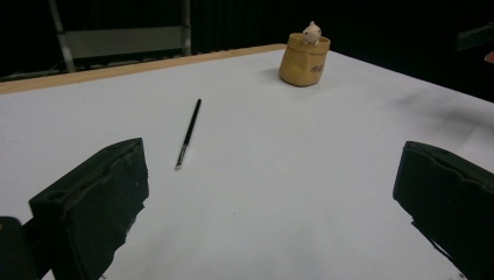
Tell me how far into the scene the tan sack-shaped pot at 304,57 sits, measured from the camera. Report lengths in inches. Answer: 16.8 inches
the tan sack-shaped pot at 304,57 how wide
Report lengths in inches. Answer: 2.9 inches
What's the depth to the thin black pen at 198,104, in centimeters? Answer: 34.7 centimeters
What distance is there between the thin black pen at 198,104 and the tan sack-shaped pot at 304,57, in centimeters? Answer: 20.3 centimeters
